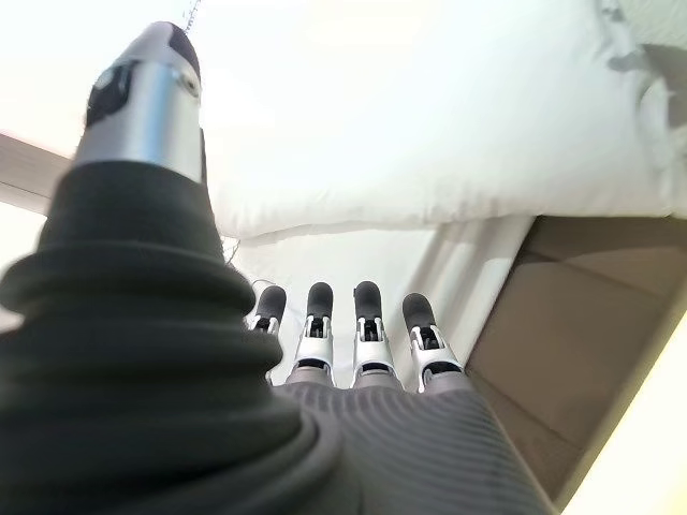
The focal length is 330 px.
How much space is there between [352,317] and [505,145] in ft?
1.072

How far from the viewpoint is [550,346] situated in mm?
452

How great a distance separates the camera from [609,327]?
415mm

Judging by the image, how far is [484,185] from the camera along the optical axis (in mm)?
418

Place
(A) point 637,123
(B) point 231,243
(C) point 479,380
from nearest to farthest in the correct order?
(A) point 637,123
(C) point 479,380
(B) point 231,243

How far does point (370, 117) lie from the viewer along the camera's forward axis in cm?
57.0

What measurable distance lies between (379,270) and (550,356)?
0.806 ft

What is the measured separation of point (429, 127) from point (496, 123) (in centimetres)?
8.5

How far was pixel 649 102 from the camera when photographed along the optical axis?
34.7cm

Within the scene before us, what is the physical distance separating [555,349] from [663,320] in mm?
113

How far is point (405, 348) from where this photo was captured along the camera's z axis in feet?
1.642

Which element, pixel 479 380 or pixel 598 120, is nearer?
pixel 598 120

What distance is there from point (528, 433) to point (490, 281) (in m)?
0.198

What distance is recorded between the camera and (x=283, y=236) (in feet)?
2.909

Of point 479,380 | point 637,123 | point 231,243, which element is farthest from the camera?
point 231,243

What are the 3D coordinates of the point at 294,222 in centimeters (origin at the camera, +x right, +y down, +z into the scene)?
(-6.1, -3.6, 76.9)

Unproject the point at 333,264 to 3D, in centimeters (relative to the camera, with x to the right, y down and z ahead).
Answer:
(2.4, 5.2, 65.6)

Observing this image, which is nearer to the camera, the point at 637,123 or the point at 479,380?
the point at 637,123

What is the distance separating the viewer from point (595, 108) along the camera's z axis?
358mm

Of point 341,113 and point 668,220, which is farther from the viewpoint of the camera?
point 341,113

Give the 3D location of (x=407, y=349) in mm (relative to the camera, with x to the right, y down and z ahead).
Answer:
(128, 165, 501)

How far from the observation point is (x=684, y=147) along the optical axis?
0.365 metres

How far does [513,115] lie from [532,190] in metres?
0.090
